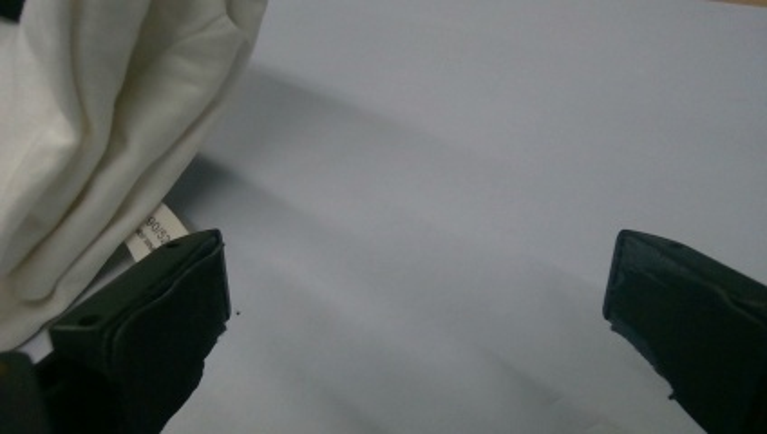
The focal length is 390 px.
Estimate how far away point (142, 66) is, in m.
0.131
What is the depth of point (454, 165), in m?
0.171
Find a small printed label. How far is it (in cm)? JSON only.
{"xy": [161, 228], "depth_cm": 15.7}
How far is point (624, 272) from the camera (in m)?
0.082
